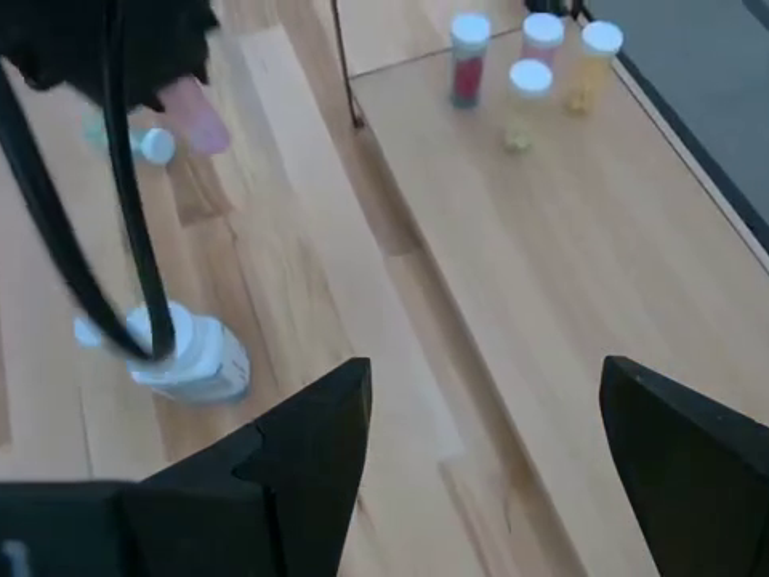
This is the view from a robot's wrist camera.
pointing at the white cap @ (527, 72): required horizontal and vertical move
A: left by 4.1 cm, up by 6.9 cm
B: right by 4.1 cm, down by 6.9 cm
C: right by 4.1 cm, up by 6.9 cm
D: left by 4.1 cm, down by 6.9 cm
Answer: C
How far left/right must the TCP travel to sit in line with the white bottle @ (201, 377)?
A: left by 14.5 cm
B: right by 14.5 cm
Answer: A
remaining end effector advance to the white cap @ (527, 72)?
A: 13.8 cm
B: 46.3 cm
C: 7.5 cm
D: 25.3 cm
Answer: D
How far must I push the gripper forward so the fingertips line up with the white bottle @ (201, 377)?
A: 57.3 cm
B: 37.1 cm
C: 15.5 cm
D: 24.0 cm
Answer: C
